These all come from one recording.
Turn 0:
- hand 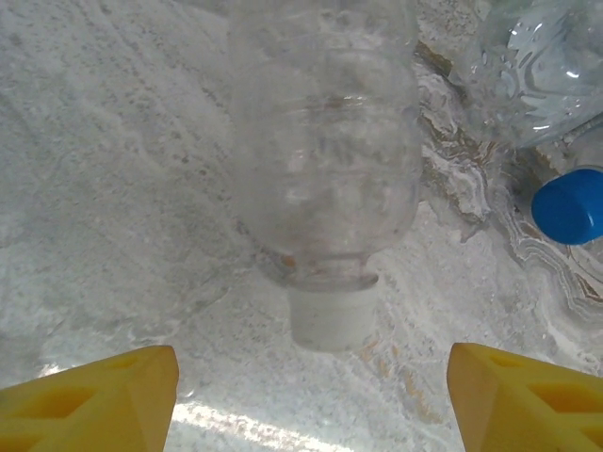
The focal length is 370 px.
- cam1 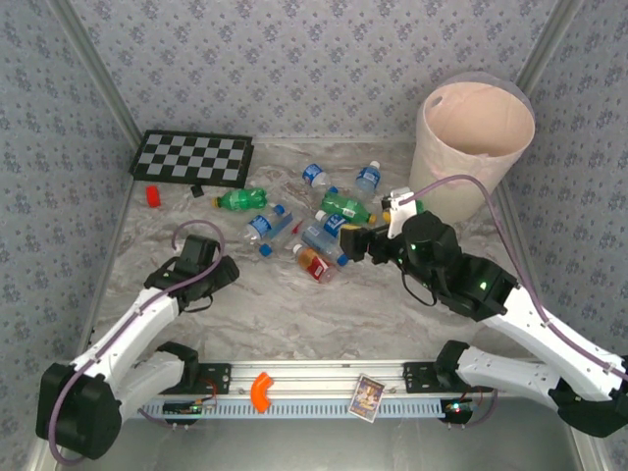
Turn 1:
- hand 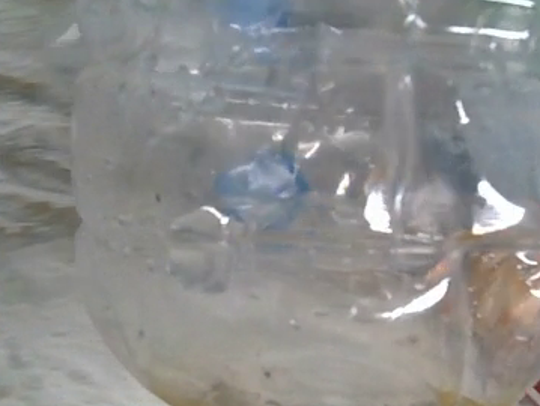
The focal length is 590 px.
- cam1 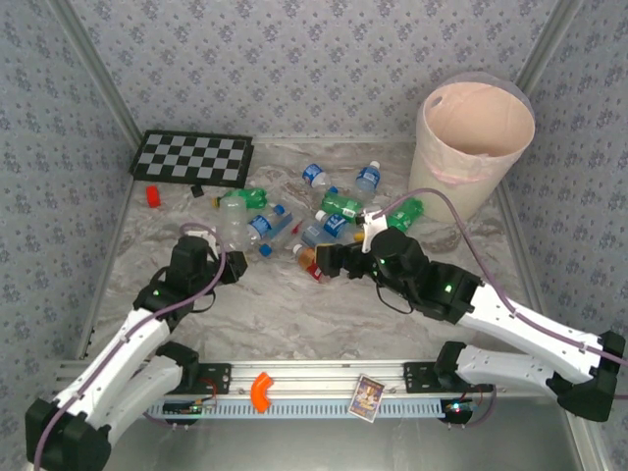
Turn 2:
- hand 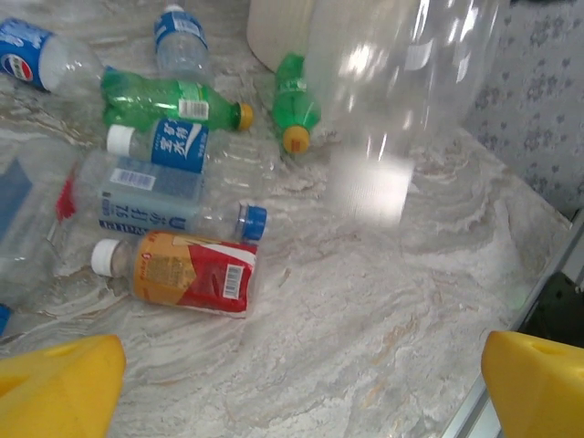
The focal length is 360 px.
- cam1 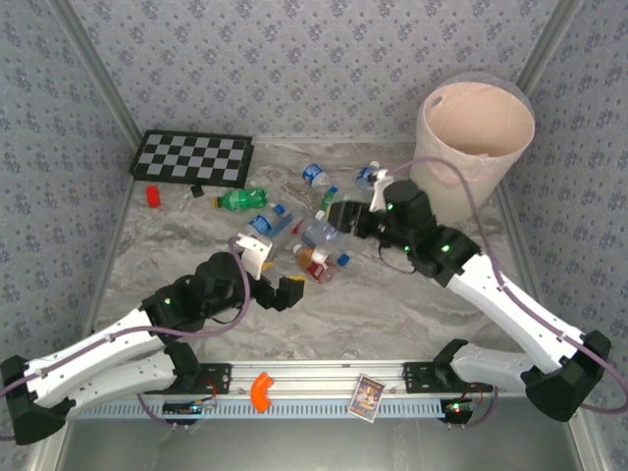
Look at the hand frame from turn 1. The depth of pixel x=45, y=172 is nine inches.
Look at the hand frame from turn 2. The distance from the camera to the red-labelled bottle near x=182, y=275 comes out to ten inches.
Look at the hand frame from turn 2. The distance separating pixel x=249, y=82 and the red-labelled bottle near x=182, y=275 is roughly thirteen inches.
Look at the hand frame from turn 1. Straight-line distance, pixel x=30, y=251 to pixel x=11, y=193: one inch.
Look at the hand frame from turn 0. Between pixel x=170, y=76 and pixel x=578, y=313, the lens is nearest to pixel x=170, y=76.
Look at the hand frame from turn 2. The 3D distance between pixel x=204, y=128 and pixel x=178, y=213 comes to four inches.
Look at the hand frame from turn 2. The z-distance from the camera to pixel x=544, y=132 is twenty-four inches.
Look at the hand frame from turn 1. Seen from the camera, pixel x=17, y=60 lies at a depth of nine inches.
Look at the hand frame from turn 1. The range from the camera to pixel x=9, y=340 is eight inches.
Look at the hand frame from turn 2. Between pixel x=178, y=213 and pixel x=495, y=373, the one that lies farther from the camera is pixel x=178, y=213.
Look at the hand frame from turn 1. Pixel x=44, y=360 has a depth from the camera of eight inches.
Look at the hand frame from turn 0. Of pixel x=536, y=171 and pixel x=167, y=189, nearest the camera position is pixel x=167, y=189.
